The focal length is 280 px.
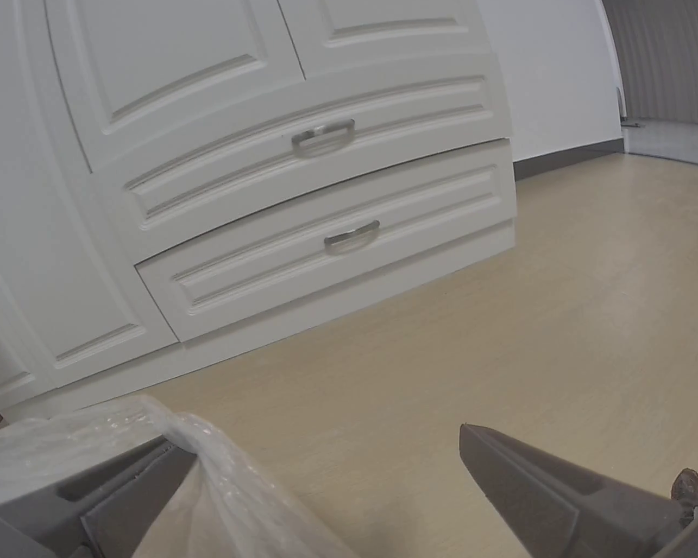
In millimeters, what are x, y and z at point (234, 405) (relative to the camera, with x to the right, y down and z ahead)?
(-195, 217, 433)

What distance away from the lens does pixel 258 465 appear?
0.314 meters

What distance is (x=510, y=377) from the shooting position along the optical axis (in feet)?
1.113

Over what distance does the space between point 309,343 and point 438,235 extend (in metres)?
0.343

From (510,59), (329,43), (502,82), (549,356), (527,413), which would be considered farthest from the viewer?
(510,59)

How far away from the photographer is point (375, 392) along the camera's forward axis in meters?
0.389

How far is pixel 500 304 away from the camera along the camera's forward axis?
19.07 inches

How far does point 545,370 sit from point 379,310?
328 millimetres

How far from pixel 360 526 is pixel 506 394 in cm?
23.3

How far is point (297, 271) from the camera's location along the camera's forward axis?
52.7 cm

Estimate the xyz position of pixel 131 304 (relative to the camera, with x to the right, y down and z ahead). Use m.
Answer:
(-0.423, 0.047, 0.454)

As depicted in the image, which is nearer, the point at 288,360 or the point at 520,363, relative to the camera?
the point at 520,363

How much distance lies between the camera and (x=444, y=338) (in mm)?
450

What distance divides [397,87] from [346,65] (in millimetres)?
96

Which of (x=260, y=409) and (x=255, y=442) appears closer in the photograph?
(x=255, y=442)

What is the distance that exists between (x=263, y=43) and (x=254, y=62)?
37 millimetres

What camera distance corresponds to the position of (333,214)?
50.2 centimetres

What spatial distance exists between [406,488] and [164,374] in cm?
56.2

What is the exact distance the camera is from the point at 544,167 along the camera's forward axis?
124.1 centimetres

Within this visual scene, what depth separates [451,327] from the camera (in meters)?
0.470

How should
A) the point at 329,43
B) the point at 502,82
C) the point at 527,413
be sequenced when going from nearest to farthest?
the point at 527,413 < the point at 329,43 < the point at 502,82

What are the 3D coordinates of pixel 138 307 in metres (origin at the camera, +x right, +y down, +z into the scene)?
(-0.409, 0.053, 0.460)

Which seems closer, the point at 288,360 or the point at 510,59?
the point at 288,360
